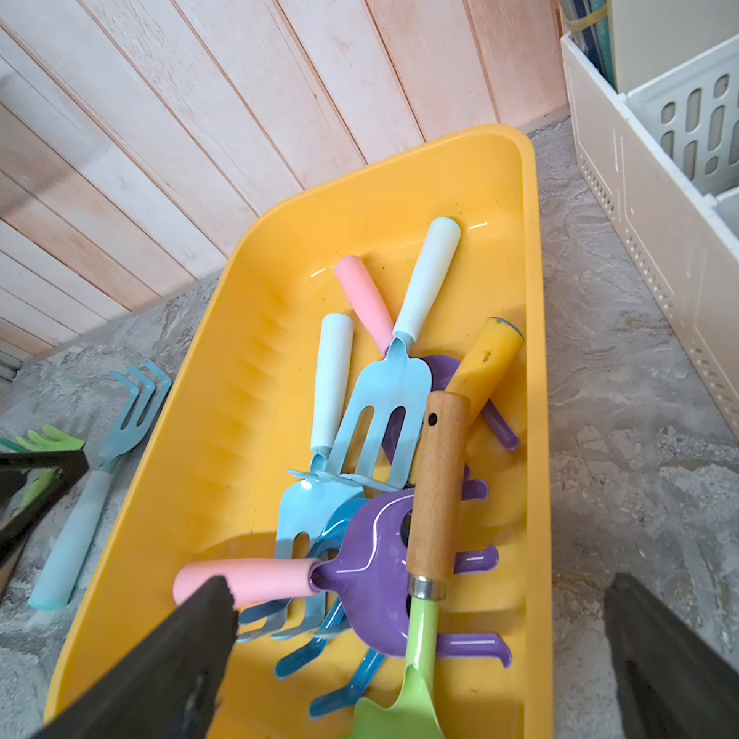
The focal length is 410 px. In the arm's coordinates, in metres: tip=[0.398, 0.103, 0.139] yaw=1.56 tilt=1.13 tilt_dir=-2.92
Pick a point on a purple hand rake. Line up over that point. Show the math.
Purple hand rake: at (367, 563)
Where the gripper would land: (549, 639)
Gap right in the picture ≈ -0.079 m
Gap up in the picture ≈ 0.030 m
Picture right, in the arm's axes = (cos(yaw), sin(yaw)) = (cos(1.56), sin(1.56)) = (0.011, 1.000)
Picture up, in the arm's axes = (-sin(yaw), cos(yaw)) = (-1.000, 0.011)
Move = gap right * picture right + gap up * picture up = -0.079 * (0.011, 1.000) + 0.030 * (-1.000, 0.011) = (-0.031, -0.079) m
Goal = tip + move = (0.398, 0.103) + (-0.031, -0.079) = (0.367, 0.024) m
Distance to move = sqrt((-0.031)^2 + (-0.079)^2) = 0.085 m
Lined up before moving (within 0.02 m)? 0.085 >= 0.02, so no
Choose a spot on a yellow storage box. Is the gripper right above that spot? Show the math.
Yellow storage box: at (213, 415)
Where the gripper would land: (549, 639)
Gap right in the picture ≈ -0.210 m
Gap up in the picture ≈ 0.131 m
Picture right, in the arm's axes = (cos(yaw), sin(yaw)) = (cos(1.56), sin(1.56)) = (0.011, 1.000)
Picture up, in the arm's axes = (-sin(yaw), cos(yaw)) = (-1.000, 0.011)
Move = gap right * picture right + gap up * picture up = -0.210 * (0.011, 1.000) + 0.131 * (-1.000, 0.011) = (-0.133, -0.209) m
Goal = tip + move = (0.398, 0.103) + (-0.133, -0.209) = (0.265, -0.106) m
Distance to move = sqrt((-0.133)^2 + (-0.209)^2) = 0.248 m
Lined up (within 0.02 m)? 0.248 >= 0.02, so no
